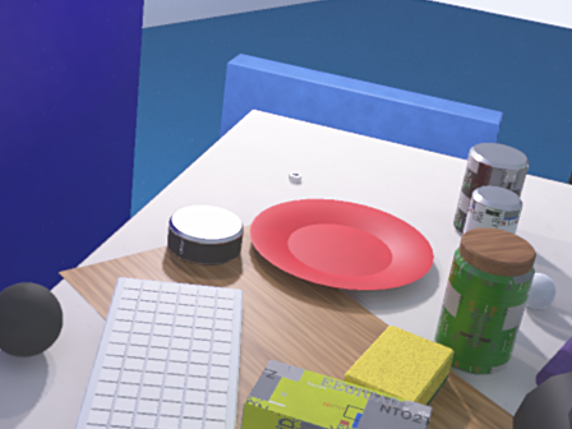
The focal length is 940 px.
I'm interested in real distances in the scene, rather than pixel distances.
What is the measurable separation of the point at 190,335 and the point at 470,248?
276mm

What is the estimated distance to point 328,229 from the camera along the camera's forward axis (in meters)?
1.148

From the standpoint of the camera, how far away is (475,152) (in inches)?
45.28

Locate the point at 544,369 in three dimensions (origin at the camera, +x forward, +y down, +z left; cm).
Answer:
(90.2, 14.9, -24.8)

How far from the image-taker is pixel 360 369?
33.28 inches

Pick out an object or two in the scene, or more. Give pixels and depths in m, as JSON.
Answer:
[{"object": "keyboard", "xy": [158, 401], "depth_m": 0.800}, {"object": "plate", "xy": [341, 244], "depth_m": 1.117}, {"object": "ball", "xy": [541, 291], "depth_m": 1.025}]

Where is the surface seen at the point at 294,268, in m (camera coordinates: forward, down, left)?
(1.033, 0.060, -0.009)

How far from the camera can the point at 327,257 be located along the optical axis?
42.71 inches

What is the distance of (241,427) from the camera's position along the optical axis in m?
0.722

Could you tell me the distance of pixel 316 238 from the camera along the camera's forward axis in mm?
1123

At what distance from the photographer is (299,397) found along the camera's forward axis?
0.726m

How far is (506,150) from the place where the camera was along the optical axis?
1171 mm
